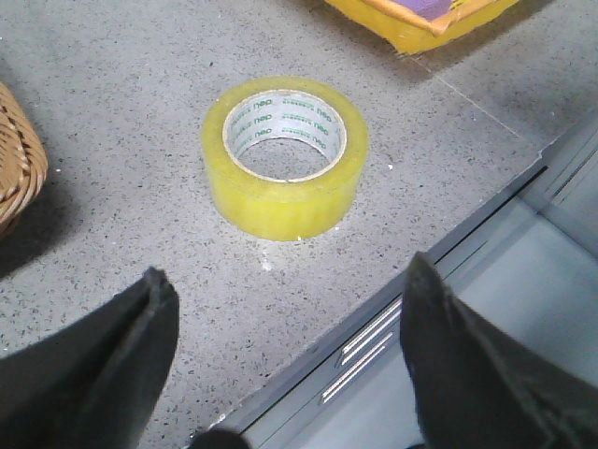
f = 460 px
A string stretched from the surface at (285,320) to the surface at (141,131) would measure 0.189 m.
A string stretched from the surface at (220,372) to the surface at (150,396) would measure 0.175 m.
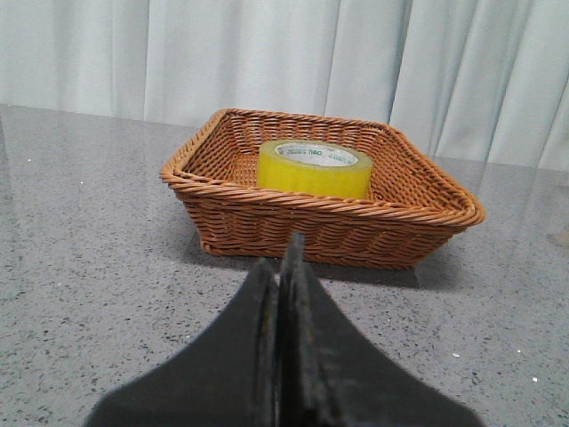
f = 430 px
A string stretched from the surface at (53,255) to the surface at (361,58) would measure 0.579 m.
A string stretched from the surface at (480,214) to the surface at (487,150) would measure 0.548 m.
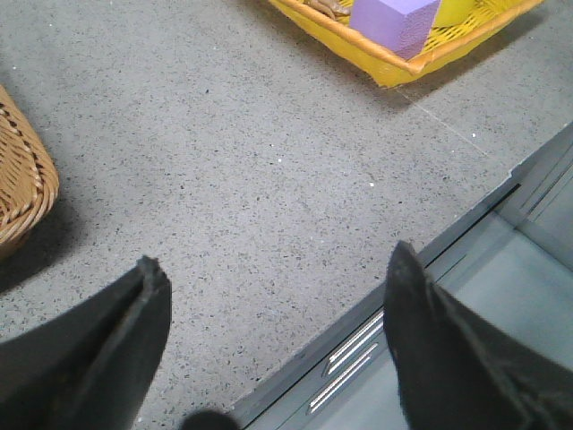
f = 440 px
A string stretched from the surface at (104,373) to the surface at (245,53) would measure 0.427 m.
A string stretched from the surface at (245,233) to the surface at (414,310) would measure 0.242 m.
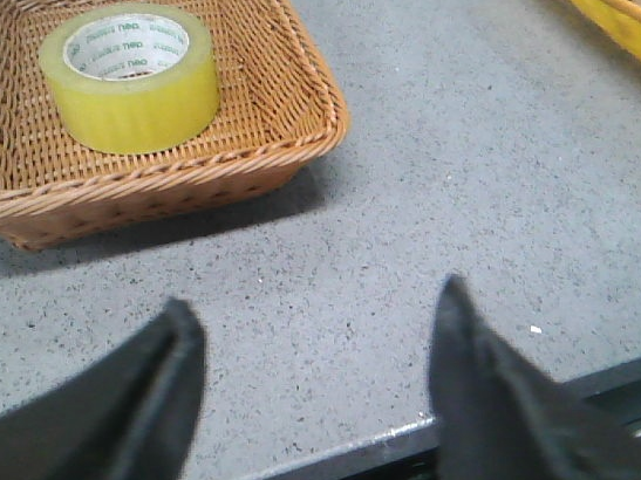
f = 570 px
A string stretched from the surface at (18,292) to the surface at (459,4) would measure 0.468 m.
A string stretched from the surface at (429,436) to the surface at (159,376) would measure 0.240 m.
